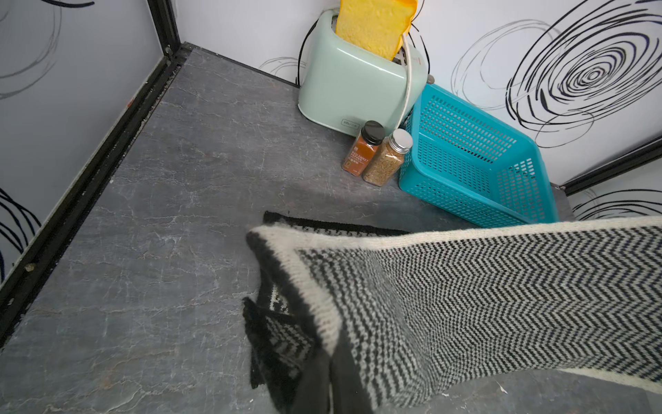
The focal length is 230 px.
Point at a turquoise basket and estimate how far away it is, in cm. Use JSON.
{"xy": [465, 154], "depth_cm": 61.5}
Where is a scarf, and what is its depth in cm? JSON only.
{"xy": [483, 297], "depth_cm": 16.3}
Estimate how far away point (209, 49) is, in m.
0.520
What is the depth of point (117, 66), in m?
0.384
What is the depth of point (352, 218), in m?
0.444
